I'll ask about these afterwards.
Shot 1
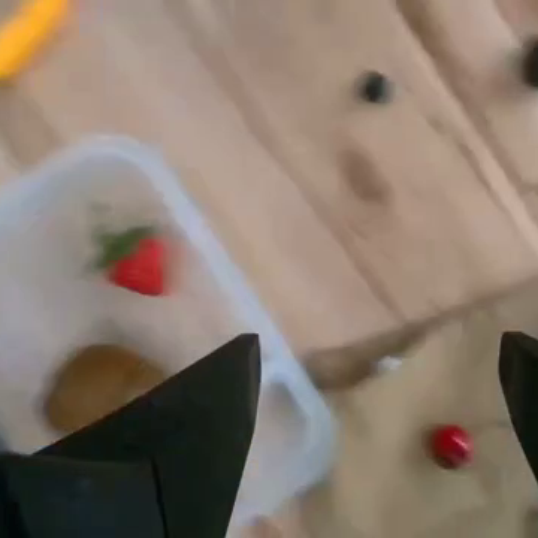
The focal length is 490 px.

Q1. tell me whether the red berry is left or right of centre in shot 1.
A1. right

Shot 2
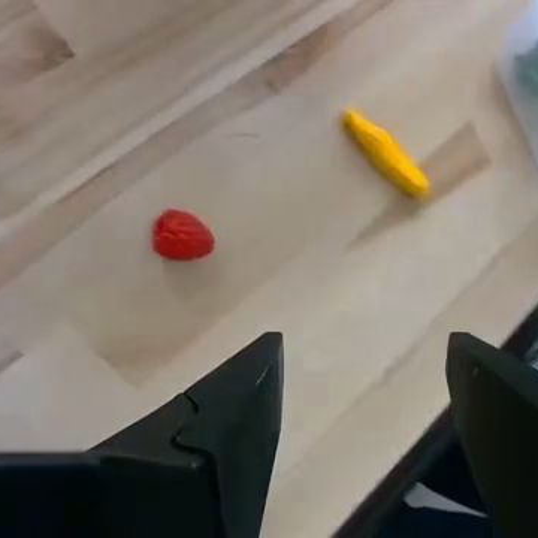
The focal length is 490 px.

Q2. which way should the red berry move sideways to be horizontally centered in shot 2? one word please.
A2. right

